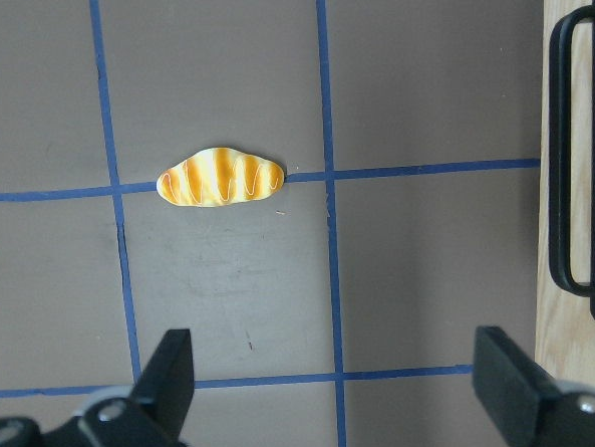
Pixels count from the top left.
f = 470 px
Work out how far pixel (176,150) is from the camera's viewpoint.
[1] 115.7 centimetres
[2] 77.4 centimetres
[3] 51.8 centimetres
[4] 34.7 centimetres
[3]

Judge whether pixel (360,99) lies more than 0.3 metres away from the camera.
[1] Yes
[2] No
[1]

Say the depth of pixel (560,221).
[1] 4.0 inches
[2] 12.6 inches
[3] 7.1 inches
[2]

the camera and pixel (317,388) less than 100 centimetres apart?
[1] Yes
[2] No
[1]

